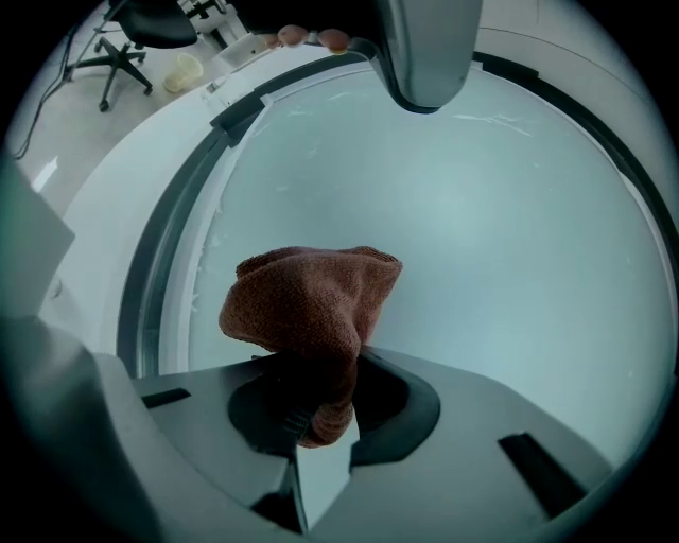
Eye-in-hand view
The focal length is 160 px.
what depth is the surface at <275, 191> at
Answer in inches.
9.2 in

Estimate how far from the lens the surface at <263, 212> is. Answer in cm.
22.3 cm

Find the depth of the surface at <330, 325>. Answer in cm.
7.5 cm

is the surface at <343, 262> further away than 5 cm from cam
yes

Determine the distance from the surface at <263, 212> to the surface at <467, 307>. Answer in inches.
10.8 in

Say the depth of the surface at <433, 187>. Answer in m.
0.157 m

